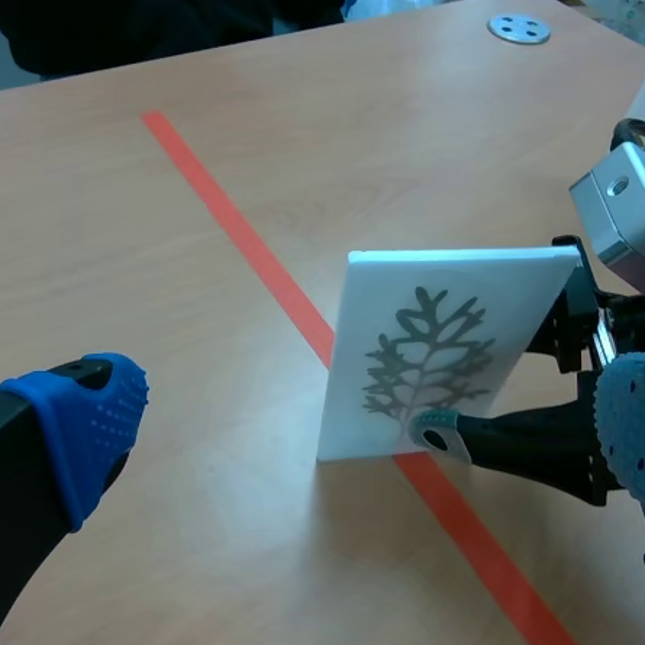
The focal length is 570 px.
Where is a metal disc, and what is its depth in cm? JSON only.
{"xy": [522, 29], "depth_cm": 60.8}
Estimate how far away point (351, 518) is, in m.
0.292
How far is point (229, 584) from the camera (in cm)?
26.9
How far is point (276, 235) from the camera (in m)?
0.405
